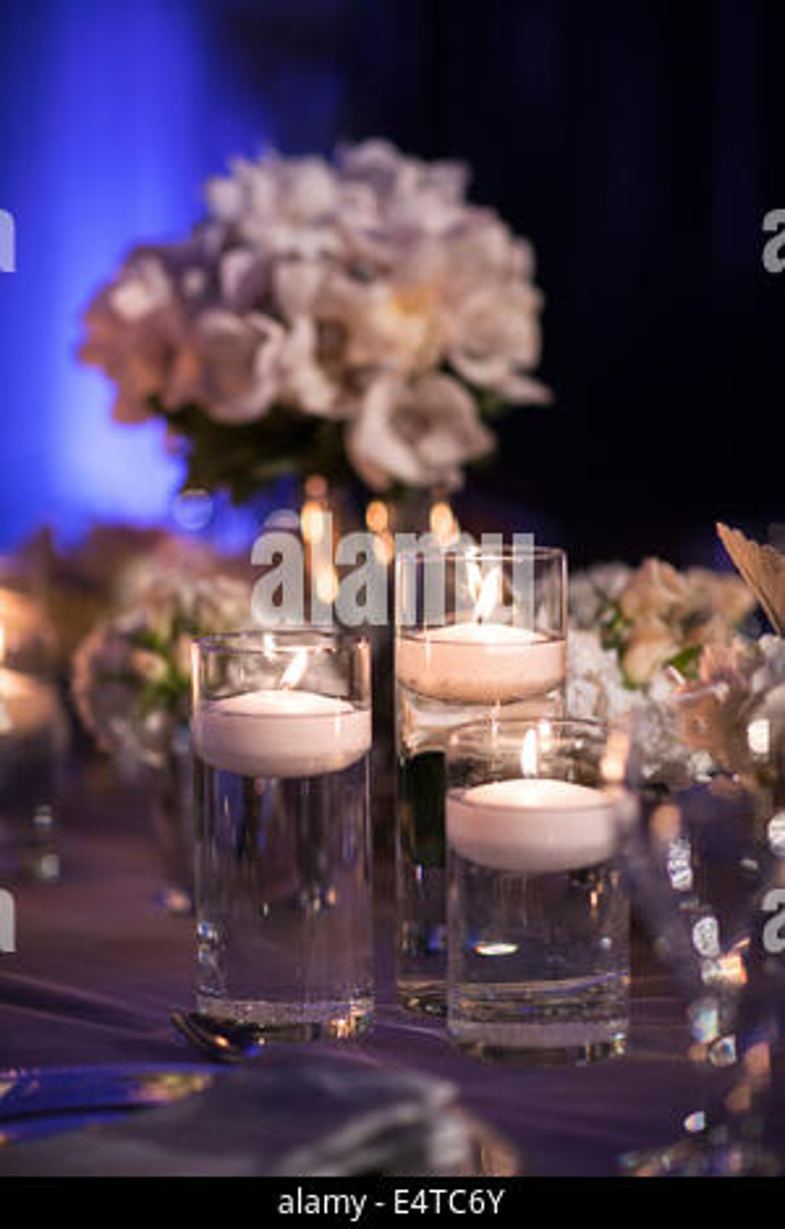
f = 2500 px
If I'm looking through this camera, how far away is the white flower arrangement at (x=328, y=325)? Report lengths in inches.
61.3in
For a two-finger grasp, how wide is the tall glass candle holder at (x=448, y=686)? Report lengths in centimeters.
7.3cm
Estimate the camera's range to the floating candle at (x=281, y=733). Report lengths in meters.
1.052m
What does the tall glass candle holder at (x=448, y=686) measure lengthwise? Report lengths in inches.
8.1in
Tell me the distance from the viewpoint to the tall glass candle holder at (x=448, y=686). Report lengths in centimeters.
109.1cm
